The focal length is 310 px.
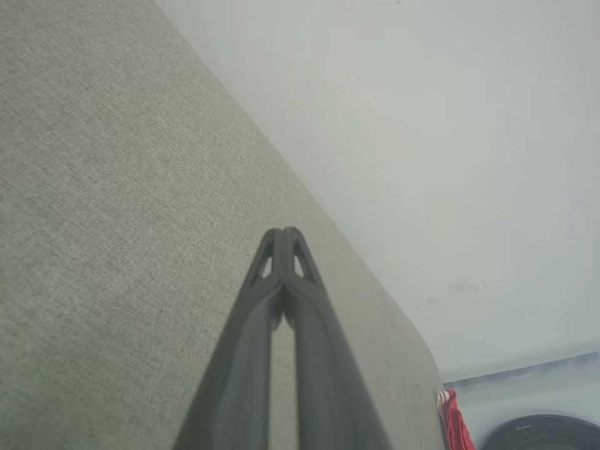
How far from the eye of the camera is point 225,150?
11.96 inches

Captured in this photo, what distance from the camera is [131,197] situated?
7.61 inches

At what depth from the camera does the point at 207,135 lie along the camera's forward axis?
0.944ft

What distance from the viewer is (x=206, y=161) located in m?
0.27

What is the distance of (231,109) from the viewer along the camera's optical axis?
351mm

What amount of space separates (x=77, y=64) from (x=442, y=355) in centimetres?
125.6

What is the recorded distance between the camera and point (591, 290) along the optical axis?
82.0cm

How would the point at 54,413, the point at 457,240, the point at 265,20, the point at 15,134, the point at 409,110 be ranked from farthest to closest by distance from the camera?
the point at 457,240 > the point at 409,110 > the point at 265,20 > the point at 15,134 > the point at 54,413

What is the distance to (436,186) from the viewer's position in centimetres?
68.8

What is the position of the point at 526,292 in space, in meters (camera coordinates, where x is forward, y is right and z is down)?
(0.854, 0.635, 0.190)

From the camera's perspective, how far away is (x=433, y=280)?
0.87 meters

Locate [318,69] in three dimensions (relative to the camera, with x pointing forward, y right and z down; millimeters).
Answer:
(567, 36, -293)

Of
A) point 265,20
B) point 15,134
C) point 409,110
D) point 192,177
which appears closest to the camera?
point 15,134

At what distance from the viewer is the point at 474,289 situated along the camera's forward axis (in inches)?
34.38

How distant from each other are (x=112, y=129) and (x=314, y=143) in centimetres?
49.8

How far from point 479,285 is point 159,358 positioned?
0.91m

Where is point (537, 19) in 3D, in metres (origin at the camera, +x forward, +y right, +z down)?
(0.477, 0.393, -0.340)

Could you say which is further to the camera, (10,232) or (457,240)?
(457,240)

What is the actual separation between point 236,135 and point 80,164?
0.18 metres

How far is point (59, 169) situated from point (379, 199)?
2.138ft

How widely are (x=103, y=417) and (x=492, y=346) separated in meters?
1.19

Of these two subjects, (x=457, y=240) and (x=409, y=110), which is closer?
(x=409, y=110)

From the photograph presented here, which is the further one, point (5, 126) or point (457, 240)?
point (457, 240)
